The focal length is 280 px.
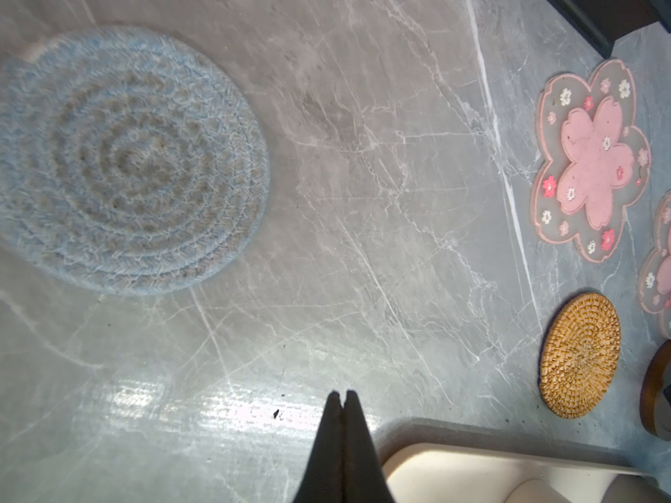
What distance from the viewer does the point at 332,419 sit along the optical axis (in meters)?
0.079

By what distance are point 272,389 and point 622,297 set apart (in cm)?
33.5

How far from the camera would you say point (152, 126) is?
0.407ft

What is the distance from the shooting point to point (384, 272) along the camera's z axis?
174 mm

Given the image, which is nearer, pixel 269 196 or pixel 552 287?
pixel 269 196

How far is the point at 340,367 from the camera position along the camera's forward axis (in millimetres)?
173

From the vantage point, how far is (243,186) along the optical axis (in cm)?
13.8

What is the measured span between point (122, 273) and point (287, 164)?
0.088 metres

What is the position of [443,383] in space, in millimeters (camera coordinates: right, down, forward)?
(78, 89, 202)

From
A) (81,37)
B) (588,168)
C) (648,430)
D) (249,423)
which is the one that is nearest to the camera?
(81,37)

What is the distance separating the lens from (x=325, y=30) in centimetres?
14.7

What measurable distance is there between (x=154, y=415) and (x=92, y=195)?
101 millimetres

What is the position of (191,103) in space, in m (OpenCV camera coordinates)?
(-0.065, -0.063, 0.129)

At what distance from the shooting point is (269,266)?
0.498ft

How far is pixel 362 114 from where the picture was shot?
0.521ft

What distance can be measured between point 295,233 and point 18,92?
4.69 inches

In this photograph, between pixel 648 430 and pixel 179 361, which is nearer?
pixel 179 361

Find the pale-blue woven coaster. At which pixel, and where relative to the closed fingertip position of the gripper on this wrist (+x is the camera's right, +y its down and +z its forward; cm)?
[120,161], offset (-9.2, -8.5, 2.7)
